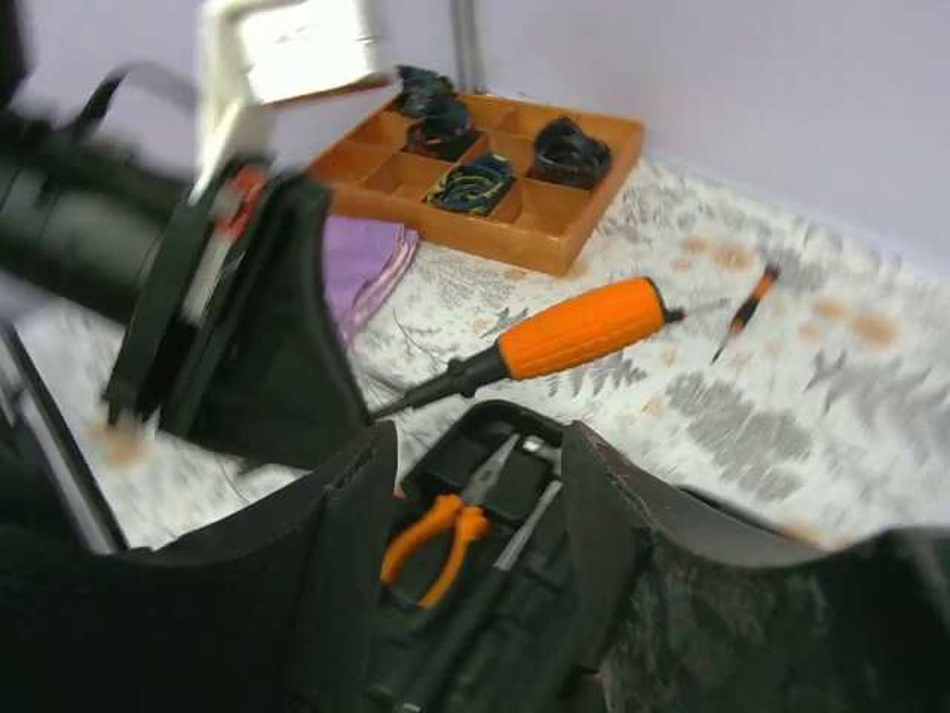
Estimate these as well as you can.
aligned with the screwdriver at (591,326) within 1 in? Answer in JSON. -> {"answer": false}
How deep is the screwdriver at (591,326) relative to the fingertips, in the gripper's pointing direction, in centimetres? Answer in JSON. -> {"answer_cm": 6.6}
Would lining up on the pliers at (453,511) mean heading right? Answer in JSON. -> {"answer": false}
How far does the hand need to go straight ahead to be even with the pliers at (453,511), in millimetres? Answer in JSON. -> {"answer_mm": 100}
